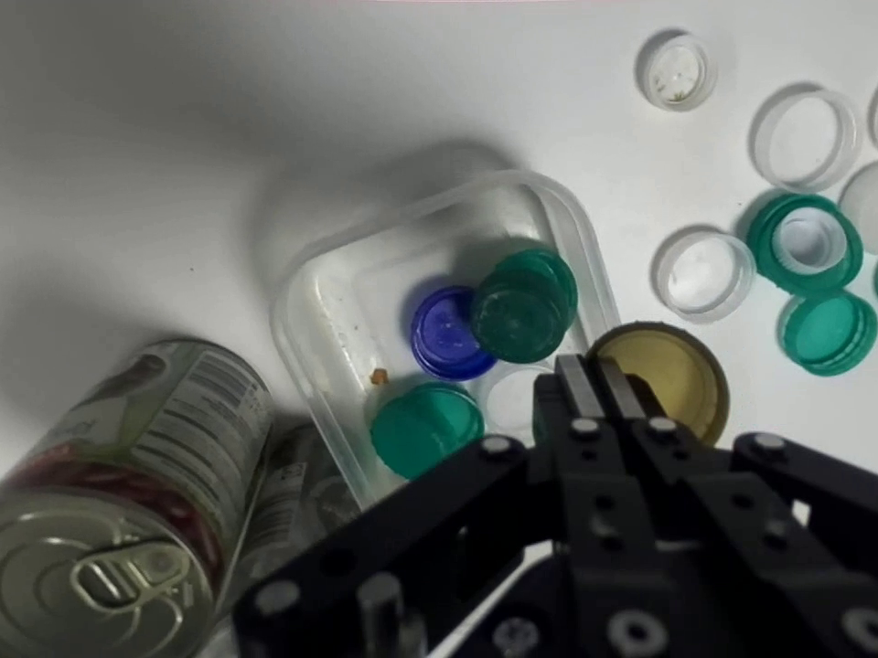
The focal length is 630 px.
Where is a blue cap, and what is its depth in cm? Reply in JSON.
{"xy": [453, 357], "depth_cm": 26.3}
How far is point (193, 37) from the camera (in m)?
0.222
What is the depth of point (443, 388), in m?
0.271
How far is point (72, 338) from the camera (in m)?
0.256
